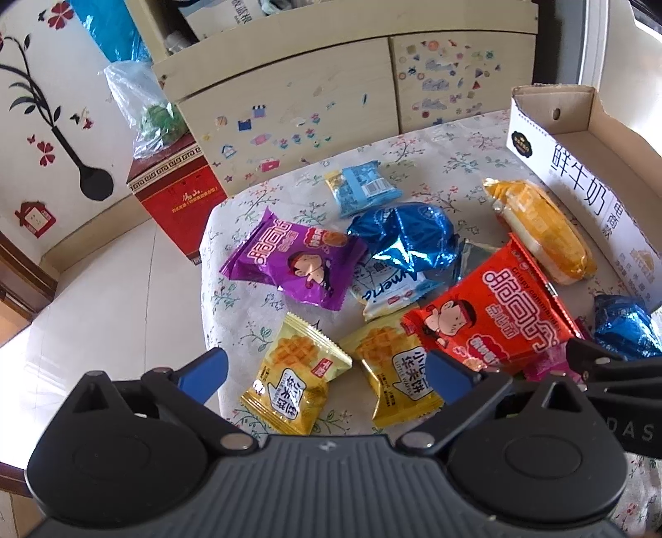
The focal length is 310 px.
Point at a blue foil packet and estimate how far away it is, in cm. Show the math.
Location: (408, 233)
Opposite edges: (398, 204), (407, 272)
Apparent size = sqrt((407 - 398)**2 + (272 - 204)**2) = 69 px
True size ~ 5.3 cm
Depth = focal length * true size / apparent size = 310 * 5.3 / 69 = 23.8 cm
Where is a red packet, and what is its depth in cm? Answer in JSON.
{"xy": [490, 314], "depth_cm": 18.0}
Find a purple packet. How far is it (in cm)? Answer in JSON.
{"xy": [296, 258], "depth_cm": 25.1}
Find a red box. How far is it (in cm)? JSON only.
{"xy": [178, 198], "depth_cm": 58.0}
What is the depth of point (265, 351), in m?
0.255
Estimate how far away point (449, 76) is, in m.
0.341
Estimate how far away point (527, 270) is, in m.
0.180
